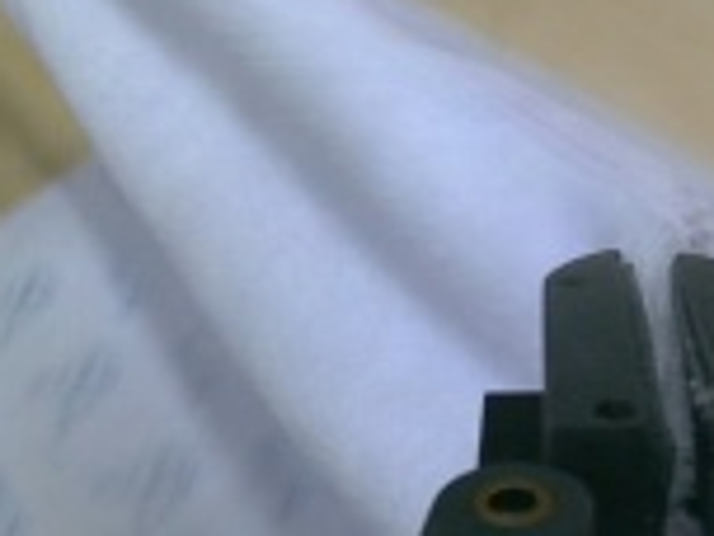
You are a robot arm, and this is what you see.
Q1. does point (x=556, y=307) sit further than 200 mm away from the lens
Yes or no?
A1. No

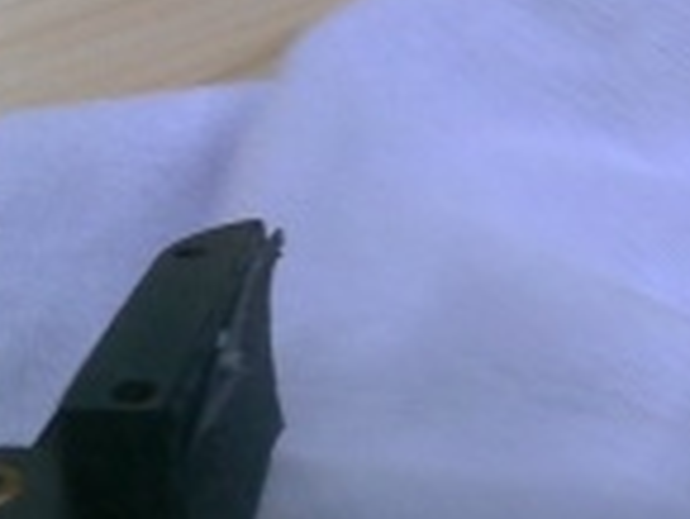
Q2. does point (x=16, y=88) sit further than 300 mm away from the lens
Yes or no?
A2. No

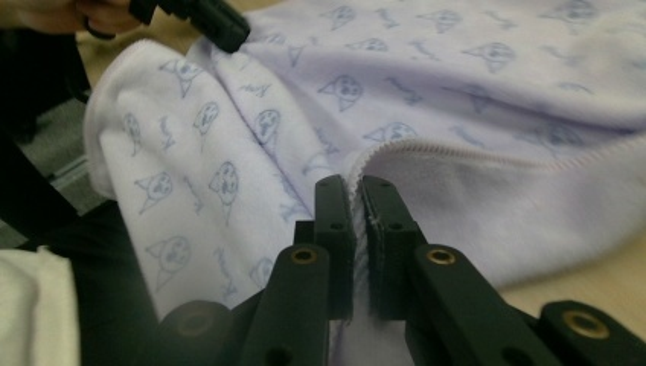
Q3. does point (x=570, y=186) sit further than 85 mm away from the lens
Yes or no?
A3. Yes

